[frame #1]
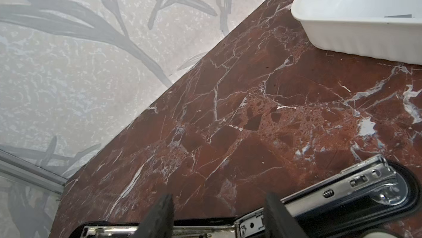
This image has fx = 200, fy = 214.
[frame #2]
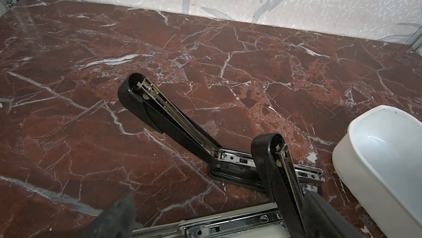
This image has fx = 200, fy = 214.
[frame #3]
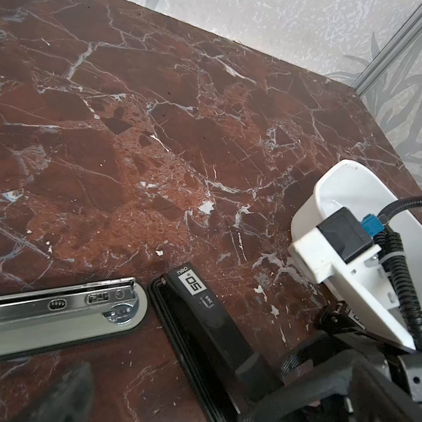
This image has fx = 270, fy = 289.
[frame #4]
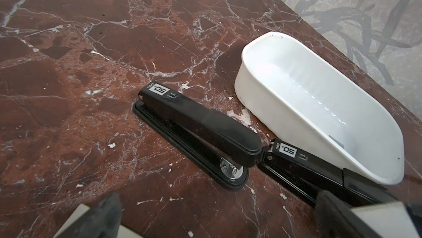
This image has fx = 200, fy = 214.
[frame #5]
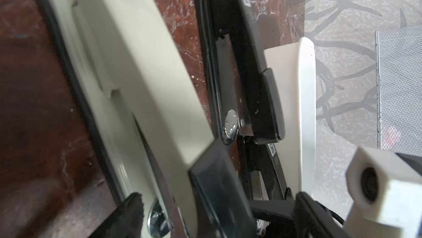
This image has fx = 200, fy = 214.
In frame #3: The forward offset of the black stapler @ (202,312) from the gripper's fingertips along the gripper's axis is 9 cm.
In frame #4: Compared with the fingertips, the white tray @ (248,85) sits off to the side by 5 cm right.
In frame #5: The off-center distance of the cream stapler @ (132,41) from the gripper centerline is 3 cm left.
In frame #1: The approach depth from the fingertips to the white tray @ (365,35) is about 15 cm.
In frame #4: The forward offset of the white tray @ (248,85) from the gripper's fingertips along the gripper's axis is 19 cm.
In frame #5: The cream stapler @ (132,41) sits 8 cm from the camera.
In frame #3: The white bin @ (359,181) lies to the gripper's right.
